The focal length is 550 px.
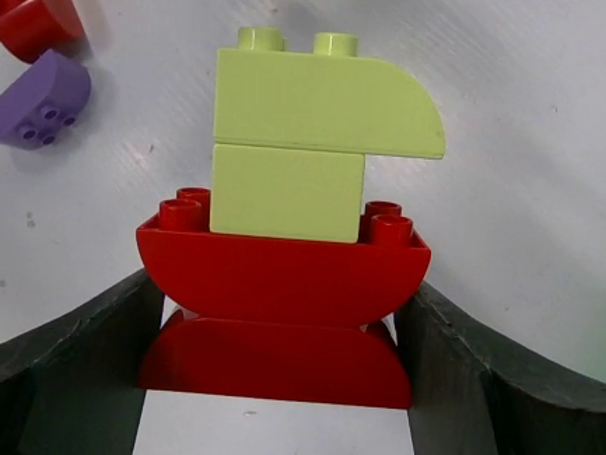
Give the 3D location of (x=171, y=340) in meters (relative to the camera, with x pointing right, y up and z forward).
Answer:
(-0.029, -0.025, 0.119)

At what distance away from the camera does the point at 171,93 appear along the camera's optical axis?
29.3 centimetres

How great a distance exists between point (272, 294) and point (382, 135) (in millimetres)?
40

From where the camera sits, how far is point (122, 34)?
11.83 inches

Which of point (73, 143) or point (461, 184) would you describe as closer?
point (461, 184)

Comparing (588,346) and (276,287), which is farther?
(588,346)

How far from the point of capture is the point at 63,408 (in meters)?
0.087

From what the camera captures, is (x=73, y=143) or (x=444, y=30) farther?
(x=73, y=143)

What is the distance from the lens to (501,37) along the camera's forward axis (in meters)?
0.261

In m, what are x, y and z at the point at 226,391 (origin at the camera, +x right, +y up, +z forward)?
(-0.017, -0.036, 0.122)

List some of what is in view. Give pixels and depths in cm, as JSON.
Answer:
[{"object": "red bricks", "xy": [279, 287], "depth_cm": 11.6}, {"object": "yellow-green bricks", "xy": [314, 126], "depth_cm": 10.7}]

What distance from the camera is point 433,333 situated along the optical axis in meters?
0.105

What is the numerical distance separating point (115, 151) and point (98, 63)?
0.052m

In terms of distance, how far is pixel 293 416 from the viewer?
27.4 centimetres

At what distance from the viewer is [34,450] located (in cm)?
7.7

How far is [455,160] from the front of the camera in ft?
0.864

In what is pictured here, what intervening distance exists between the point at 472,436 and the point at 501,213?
19.3 cm

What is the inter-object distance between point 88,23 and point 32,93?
59 millimetres
